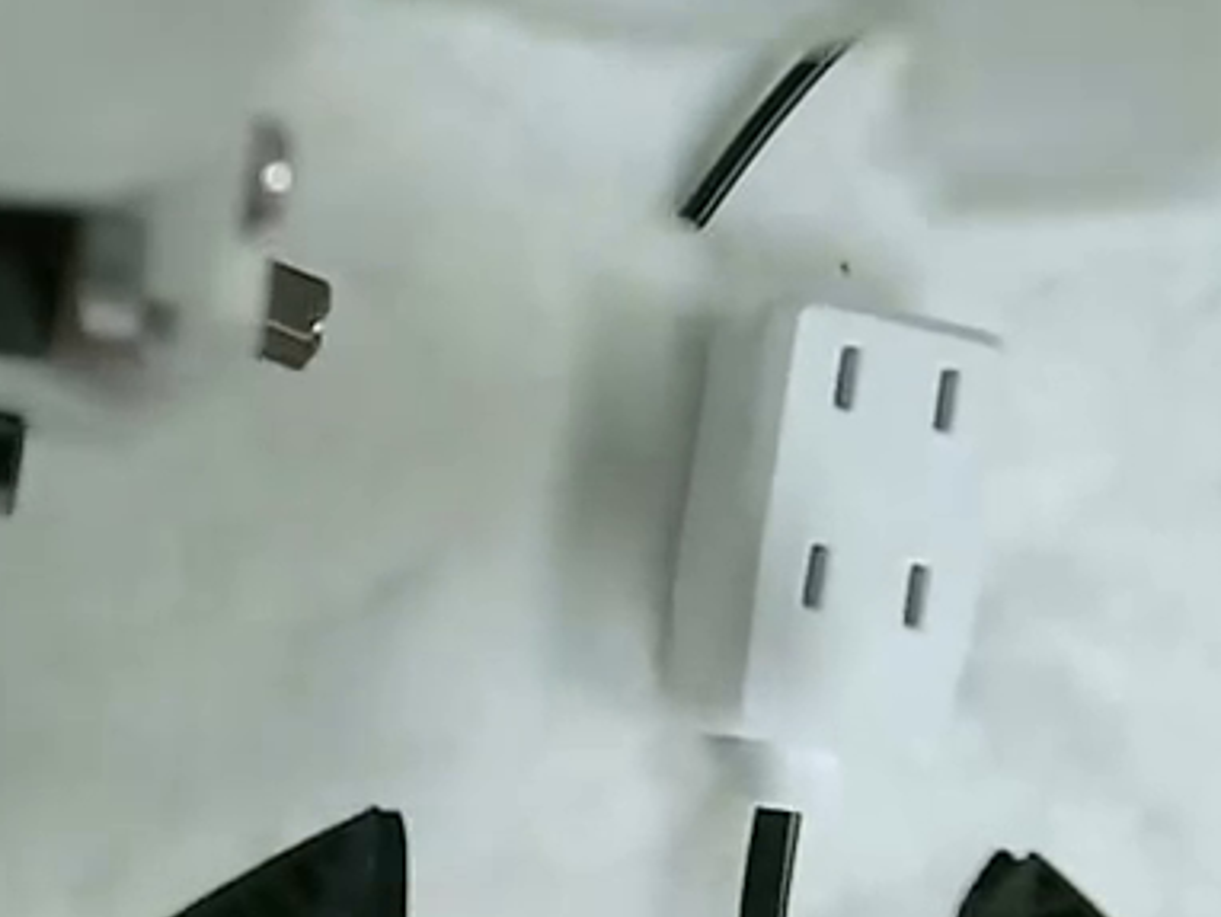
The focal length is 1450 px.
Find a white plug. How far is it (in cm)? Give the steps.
Location: (826, 589)
Edge pixels: (805, 747), (863, 314)
Apparent size = √((863 - 805)² + (747 - 314)²) = 437 px
Actual size ≈ 4.6 cm
Distance from the camera = focal length · actual size / apparent size = 1450 · 4.6 / 437 = 15.3 cm
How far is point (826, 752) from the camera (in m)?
0.17
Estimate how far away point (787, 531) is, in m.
0.15
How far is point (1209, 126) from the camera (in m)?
0.18
